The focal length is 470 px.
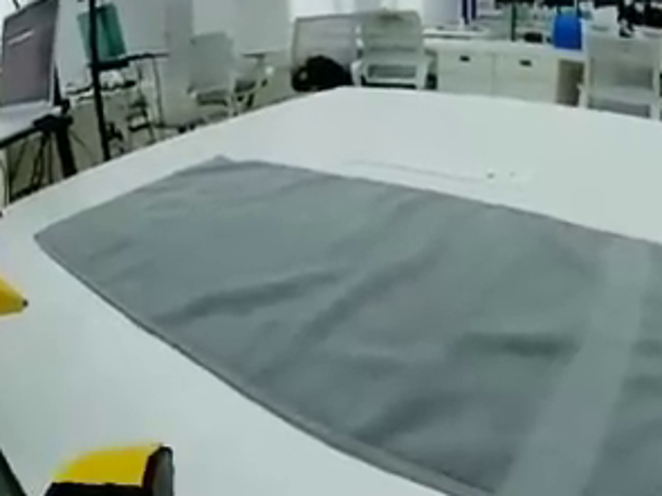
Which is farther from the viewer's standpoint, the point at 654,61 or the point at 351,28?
the point at 351,28

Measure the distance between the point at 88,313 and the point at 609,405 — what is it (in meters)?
0.416

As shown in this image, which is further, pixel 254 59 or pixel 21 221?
pixel 254 59

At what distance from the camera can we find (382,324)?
341 millimetres

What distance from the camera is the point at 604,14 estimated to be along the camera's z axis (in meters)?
2.666

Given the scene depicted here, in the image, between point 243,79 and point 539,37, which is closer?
point 243,79

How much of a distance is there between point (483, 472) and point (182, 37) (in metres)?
5.376

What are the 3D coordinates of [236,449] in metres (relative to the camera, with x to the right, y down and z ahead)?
(-0.057, 0.114, 0.251)

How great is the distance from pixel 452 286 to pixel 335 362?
0.123m

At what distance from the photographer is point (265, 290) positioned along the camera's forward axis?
0.397m

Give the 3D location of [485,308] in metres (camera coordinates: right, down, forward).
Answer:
(0.116, 0.046, 0.343)

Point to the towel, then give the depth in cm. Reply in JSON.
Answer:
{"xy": [391, 315], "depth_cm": 34.8}

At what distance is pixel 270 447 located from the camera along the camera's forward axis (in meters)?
0.250

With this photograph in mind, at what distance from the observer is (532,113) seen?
36.20 inches

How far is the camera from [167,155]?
83.6 centimetres

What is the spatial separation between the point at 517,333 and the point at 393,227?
19.8cm

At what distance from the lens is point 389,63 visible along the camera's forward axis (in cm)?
293.6

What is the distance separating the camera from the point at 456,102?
105.4 centimetres
